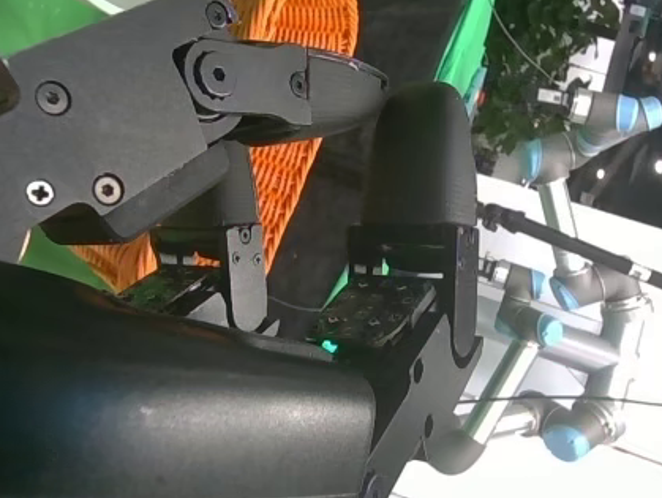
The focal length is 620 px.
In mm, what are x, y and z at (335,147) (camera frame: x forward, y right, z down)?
(933, 9, -153)

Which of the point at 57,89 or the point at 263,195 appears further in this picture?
the point at 263,195

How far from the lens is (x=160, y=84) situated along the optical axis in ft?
0.370

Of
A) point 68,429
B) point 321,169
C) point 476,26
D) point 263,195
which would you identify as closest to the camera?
point 68,429

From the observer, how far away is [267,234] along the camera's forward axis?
465mm

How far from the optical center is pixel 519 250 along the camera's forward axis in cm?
171.8

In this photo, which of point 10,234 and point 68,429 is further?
point 10,234

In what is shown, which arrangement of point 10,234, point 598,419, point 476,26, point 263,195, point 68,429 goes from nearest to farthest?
point 68,429 < point 10,234 < point 263,195 < point 476,26 < point 598,419

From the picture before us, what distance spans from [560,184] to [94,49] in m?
1.575

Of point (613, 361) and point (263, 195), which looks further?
point (613, 361)

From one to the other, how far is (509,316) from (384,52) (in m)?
0.735

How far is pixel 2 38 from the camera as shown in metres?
0.281

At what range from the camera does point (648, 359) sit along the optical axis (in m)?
1.598

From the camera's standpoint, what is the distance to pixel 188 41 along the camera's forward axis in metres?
0.118

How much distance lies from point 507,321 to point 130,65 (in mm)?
1414

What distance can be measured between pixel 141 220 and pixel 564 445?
1539 millimetres

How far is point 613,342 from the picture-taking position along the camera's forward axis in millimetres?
1529

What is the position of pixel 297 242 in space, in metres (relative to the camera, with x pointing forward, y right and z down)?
(0.946, -0.048, -0.010)

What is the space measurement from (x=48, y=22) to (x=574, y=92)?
1076 millimetres

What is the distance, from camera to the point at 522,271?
1.450 m

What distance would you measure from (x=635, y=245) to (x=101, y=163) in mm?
1896

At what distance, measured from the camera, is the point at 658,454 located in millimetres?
1594

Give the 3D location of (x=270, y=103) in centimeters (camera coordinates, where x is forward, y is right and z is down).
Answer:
(13.4, -1.3, -3.2)
